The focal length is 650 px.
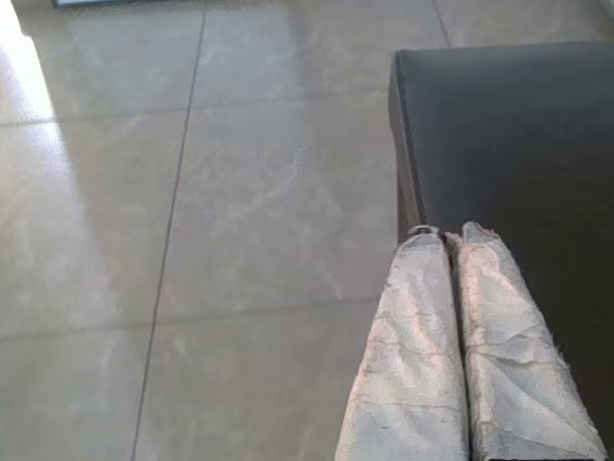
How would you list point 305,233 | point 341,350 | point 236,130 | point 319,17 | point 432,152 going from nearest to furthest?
point 432,152 → point 341,350 → point 305,233 → point 236,130 → point 319,17

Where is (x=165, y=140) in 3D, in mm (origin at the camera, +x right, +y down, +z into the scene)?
(-268, -171, 1328)

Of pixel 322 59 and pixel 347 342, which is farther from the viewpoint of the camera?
pixel 322 59

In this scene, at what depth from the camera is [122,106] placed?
142.6 centimetres

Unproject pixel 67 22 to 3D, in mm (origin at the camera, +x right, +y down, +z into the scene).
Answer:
(-568, -496, 1709)

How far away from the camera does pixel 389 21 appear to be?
5.142ft

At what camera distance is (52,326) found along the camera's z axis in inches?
40.38

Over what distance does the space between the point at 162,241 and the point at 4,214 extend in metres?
0.303

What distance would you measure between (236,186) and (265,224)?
4.58 inches

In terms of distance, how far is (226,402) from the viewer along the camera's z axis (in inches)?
35.15

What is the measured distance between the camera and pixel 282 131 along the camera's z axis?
4.297 feet

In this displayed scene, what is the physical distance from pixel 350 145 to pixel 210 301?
1.392 feet

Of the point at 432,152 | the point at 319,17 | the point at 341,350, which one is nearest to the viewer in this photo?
the point at 432,152

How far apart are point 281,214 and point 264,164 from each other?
0.143 metres

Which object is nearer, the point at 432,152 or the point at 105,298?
the point at 432,152

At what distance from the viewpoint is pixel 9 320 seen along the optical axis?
3.429 ft

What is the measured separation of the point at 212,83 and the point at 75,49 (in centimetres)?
37.7

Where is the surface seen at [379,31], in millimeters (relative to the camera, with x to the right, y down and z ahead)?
(171, -455, 1542)

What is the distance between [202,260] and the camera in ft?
3.564

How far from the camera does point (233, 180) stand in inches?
48.09

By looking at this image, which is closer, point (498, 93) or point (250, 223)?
point (498, 93)

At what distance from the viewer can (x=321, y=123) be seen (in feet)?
4.324

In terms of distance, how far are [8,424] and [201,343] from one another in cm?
27.0
